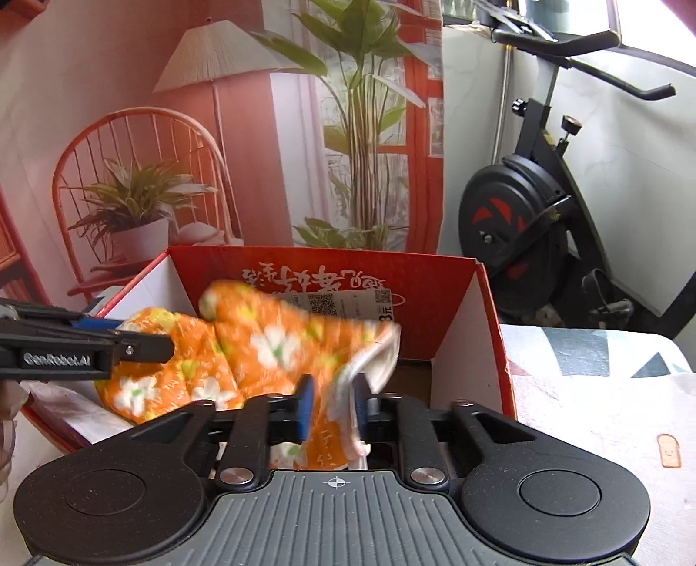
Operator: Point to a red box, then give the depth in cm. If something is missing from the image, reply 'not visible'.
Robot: 492,348, 17.9 centimetres
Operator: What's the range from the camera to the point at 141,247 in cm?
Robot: About 62.3 centimetres
